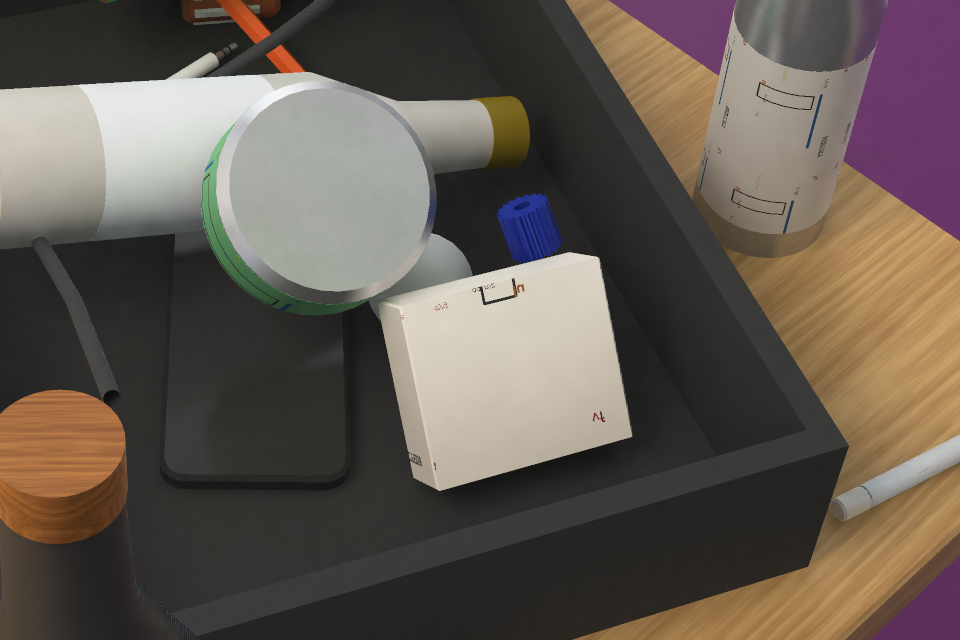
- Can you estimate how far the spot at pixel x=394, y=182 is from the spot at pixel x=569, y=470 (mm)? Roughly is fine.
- A straight line from the spot at pixel x=569, y=470 to the spot at pixel x=394, y=182 would be 133 mm long.
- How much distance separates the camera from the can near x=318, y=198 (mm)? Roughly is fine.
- Seen from the camera, the can near x=318, y=198 lies at a depth of 836 mm.
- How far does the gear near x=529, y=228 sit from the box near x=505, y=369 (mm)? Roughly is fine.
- The 3D distance between the box near x=505, y=369 and the gear near x=529, y=228 comes to 61 mm.
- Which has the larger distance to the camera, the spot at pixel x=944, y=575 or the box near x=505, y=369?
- For the spot at pixel x=944, y=575 versus the box near x=505, y=369, the deeper object is the spot at pixel x=944, y=575.
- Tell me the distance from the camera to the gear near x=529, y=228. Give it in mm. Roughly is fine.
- The gear near x=529, y=228 has a depth from the camera of 875 mm.
